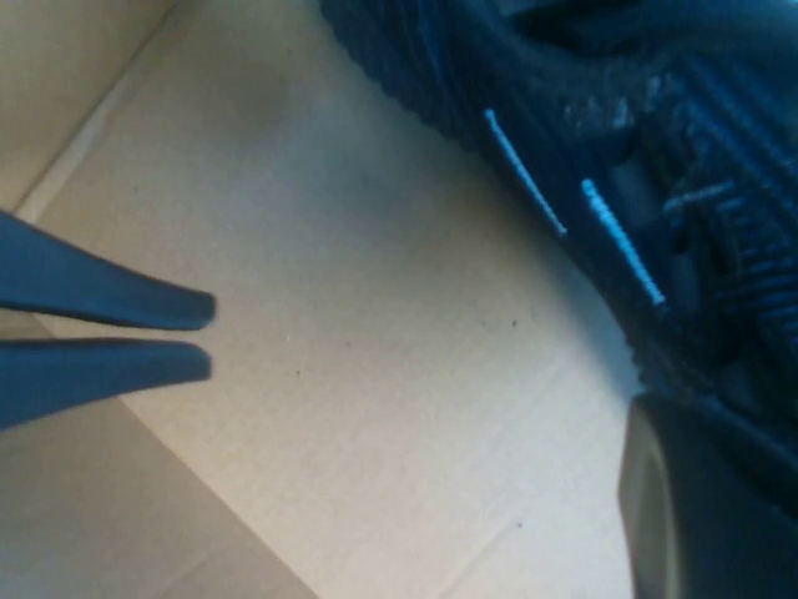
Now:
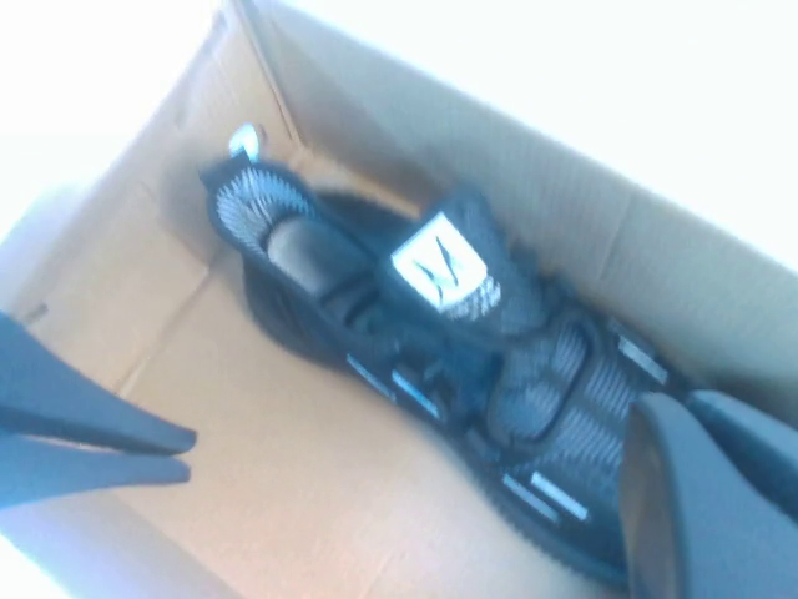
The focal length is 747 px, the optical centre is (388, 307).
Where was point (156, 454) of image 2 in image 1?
moved
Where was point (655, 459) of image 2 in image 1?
on the gripper
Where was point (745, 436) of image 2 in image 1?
on the gripper
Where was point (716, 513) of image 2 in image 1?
on the gripper
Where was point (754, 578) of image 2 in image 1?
on the gripper
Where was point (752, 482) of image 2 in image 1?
on the gripper
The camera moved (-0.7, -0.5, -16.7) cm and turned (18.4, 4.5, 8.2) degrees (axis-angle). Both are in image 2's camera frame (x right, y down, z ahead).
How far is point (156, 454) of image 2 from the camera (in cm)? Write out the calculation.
In image 1: it moved, so can't triangulate
Depth ≈ 22.5 cm
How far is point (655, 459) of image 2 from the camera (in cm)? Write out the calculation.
In image 1: it moves with the camera, so can't triangulate
Depth ≈ 10.1 cm
